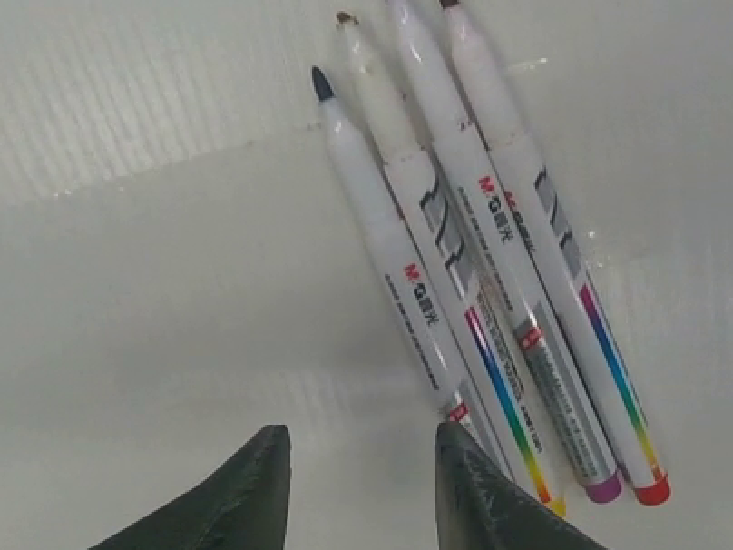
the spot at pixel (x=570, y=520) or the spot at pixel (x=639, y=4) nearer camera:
spot at pixel (x=639, y=4)
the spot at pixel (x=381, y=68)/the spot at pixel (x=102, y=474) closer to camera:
spot at pixel (x=381, y=68)
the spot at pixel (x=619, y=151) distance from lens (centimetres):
15.4
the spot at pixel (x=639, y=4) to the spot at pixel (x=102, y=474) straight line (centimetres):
16.8
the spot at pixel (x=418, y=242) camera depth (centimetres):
15.9
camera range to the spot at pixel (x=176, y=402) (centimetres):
17.5
